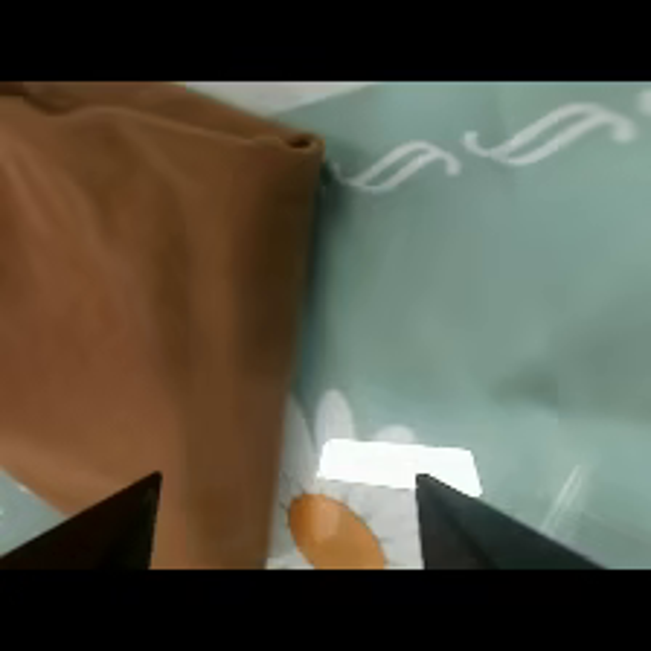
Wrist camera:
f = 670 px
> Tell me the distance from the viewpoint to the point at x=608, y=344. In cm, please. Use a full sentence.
The distance between the lens and the point at x=608, y=344 is 15.2 centimetres.
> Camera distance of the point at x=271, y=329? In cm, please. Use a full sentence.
The point at x=271, y=329 lies at roughly 20.9 centimetres from the camera.
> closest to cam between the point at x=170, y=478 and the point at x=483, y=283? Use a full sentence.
Looking at the point at x=170, y=478 and the point at x=483, y=283, what sits nearer the lens is the point at x=483, y=283.
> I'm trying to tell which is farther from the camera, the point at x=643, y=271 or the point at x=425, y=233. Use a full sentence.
Checking the point at x=643, y=271 against the point at x=425, y=233, the farther from the camera turns out to be the point at x=425, y=233.
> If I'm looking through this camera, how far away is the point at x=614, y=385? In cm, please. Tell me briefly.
The depth of the point at x=614, y=385 is 15.6 centimetres.
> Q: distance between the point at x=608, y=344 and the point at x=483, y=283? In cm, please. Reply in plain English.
Straight-line distance, the point at x=608, y=344 to the point at x=483, y=283: 3.2 centimetres.
